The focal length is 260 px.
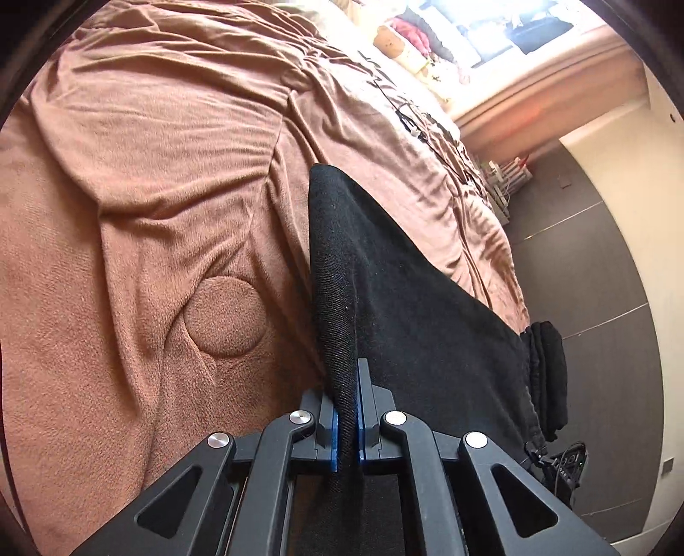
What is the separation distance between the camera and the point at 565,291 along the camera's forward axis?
45.04 inches

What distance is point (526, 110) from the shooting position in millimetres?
1029

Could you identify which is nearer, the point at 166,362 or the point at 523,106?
the point at 166,362

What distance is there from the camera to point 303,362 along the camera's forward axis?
0.577 feet

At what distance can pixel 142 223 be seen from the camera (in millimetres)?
125

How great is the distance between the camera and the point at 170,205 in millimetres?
140

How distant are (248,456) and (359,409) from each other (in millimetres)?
41

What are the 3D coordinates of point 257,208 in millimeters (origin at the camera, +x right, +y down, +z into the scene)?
(-69, -71, 196)

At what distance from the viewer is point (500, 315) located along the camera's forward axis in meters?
0.503

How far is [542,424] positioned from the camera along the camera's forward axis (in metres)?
0.465

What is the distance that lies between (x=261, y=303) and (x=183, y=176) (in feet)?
0.381

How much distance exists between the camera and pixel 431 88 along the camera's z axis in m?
1.119

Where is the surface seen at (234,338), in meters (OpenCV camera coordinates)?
(-0.066, 0.025, 0.149)

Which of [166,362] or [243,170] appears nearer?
[166,362]

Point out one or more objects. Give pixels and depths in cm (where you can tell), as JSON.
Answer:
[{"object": "brown fleece blanket", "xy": [163, 223], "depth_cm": 13.4}, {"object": "black woven pants", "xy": [428, 334]}]

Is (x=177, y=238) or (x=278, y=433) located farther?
(x=177, y=238)

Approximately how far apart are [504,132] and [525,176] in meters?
0.352

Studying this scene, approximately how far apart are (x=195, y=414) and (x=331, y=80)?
49.1 cm
